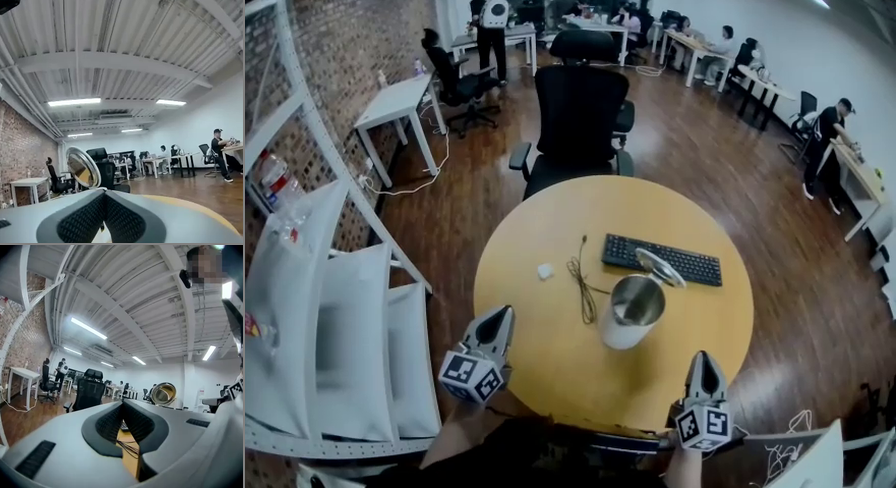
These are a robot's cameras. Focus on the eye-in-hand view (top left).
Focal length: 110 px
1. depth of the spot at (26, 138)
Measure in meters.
About 2.126 meters.
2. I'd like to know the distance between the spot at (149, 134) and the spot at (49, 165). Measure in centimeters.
They're about 449.9 centimeters apart.
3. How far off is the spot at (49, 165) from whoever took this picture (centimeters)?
194.4 centimeters or so.
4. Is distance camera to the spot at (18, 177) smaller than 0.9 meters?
No.
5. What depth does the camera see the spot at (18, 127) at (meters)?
1.798 meters from the camera.
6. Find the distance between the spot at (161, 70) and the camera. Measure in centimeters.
I'd estimate 224.2 centimeters.
